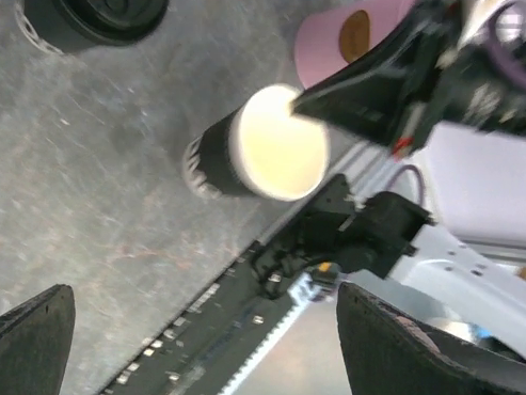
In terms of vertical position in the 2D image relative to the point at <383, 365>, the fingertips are further up.
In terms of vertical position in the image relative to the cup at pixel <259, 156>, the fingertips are further down.
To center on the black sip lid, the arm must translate left.
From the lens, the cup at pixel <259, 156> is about 35 cm away.
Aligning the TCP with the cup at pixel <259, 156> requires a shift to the right.
